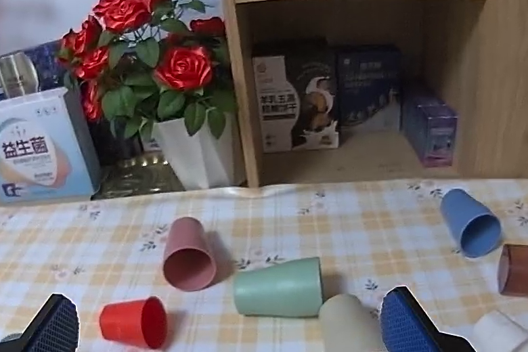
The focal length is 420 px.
<question>From the camera's view, which side of the blue cup @ 474,227 should you push, left or right, to slide it away from the beige cup @ 346,346?</question>
<answer>left</answer>
<question>In a mirror-image copy of the picture, is the beige cup @ 346,346 farther left than the blue cup @ 474,227?</question>
<answer>no</answer>
<question>If something struck the light blue box @ 34,141 on its left as seen in the photo, would the light blue box @ 34,141 move toward the middle or the edge of the frame?</question>
<answer>the middle</answer>
